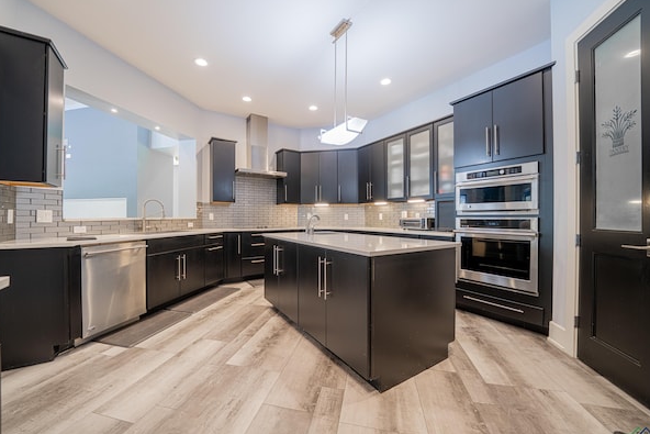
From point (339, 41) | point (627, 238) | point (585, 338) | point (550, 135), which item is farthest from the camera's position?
point (339, 41)

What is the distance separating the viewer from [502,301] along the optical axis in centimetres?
265

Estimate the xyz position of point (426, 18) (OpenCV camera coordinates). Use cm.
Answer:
(94, -185, 239)

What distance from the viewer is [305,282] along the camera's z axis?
7.36ft

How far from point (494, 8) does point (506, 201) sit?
5.76 ft

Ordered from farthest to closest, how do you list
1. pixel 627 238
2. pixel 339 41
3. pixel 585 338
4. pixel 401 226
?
pixel 401 226, pixel 339 41, pixel 585 338, pixel 627 238

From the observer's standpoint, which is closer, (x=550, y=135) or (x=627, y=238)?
(x=627, y=238)

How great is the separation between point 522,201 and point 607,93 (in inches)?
38.8

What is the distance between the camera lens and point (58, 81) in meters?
2.06

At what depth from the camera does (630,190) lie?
5.32 ft

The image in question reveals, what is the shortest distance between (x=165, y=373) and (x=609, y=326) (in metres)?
3.00

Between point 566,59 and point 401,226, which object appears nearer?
point 566,59

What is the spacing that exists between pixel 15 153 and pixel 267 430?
2517mm

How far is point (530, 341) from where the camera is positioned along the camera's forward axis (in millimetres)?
2297

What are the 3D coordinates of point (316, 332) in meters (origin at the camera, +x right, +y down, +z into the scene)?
(-0.07, 0.93, 2.10)

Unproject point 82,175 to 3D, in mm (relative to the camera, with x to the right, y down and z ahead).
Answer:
(-4982, -864, 5243)

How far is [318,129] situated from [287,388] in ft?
15.9

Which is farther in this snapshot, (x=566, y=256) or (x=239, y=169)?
(x=239, y=169)

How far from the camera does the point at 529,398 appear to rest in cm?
155

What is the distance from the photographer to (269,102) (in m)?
4.25

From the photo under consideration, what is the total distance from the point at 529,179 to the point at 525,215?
1.11 feet

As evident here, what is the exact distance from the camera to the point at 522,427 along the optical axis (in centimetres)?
133

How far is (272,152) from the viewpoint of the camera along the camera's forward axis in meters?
5.27
